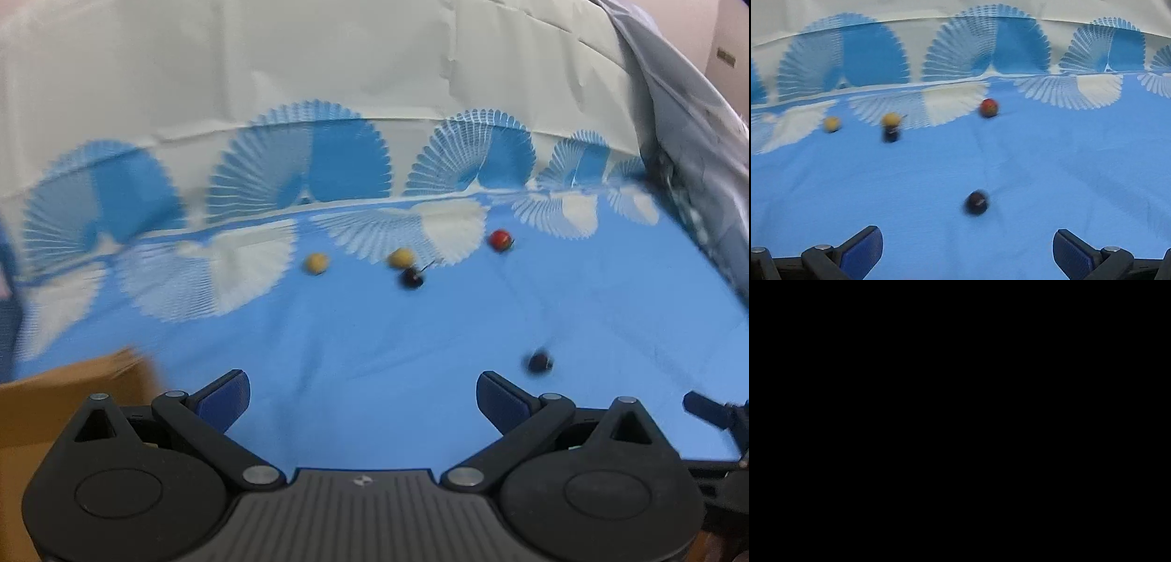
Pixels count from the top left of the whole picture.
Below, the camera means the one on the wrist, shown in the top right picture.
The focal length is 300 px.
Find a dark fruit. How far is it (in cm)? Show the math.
Position in the image: (976, 201)
Endpoints: (964, 202), (989, 202)
Apparent size = 989 - 964 = 25 px
Physical size ≈ 2.8 cm
Depth = focal length * physical size / apparent size = 300 * 2.8 / 25 = 33.6 cm
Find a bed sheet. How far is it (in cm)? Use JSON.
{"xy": [1090, 181], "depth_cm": 37.1}
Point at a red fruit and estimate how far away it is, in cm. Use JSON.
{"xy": [988, 107], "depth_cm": 47.8}
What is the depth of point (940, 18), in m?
0.521
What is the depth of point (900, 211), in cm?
34.3
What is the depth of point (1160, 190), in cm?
34.9
